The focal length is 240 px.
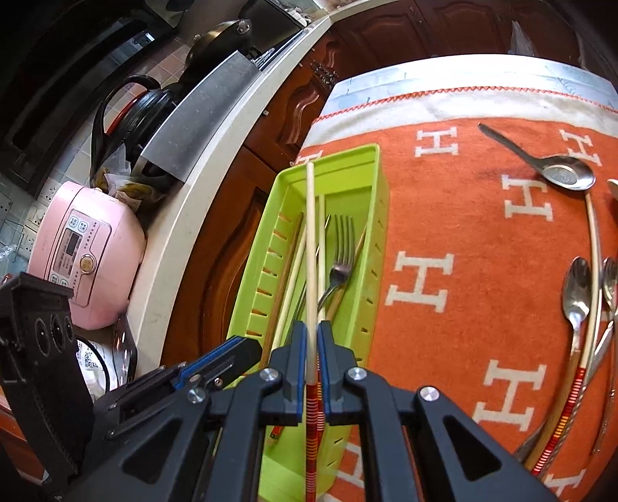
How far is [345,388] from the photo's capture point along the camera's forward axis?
0.08 metres

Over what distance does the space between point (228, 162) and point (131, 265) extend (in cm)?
22.6

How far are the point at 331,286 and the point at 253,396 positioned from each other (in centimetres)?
13.4

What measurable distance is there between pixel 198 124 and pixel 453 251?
1.344 ft

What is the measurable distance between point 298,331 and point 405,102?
309mm

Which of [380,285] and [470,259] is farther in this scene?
[380,285]

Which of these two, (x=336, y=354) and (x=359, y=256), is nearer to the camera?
(x=336, y=354)

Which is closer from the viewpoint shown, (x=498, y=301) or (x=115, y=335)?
(x=498, y=301)

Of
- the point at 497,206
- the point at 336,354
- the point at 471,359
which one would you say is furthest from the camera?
the point at 497,206

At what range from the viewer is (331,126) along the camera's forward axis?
0.30m

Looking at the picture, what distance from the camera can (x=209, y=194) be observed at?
0.30 meters

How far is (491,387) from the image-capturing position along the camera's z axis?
0.336ft

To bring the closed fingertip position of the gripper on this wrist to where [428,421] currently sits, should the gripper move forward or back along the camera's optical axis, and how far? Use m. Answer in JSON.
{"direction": "back", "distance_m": 0.077}

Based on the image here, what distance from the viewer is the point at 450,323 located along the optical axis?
0.14 metres

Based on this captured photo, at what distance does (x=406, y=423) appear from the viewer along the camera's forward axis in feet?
0.20

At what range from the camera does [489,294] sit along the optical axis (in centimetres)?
12.6

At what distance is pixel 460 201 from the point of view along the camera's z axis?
6.34 inches

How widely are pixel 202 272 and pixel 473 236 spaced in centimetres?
32.7

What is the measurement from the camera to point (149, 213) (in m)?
0.39

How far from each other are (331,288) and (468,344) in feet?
0.38

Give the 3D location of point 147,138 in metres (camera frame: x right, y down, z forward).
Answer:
(-0.336, -0.264, 0.349)

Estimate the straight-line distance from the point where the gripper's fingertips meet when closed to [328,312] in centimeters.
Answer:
6.7

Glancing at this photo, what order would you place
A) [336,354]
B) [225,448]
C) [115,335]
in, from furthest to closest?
[115,335] > [336,354] > [225,448]

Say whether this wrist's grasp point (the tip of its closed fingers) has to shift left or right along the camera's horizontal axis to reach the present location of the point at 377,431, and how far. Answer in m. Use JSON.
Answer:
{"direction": "right", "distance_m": 0.017}

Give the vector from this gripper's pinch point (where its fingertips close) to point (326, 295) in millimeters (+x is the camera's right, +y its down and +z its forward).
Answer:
(13, -13, 66)

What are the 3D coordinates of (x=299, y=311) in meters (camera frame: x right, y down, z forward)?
(-0.009, 0.041, 0.214)

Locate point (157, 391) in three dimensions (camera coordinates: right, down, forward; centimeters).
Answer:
(-10.3, 8.5, 11.9)
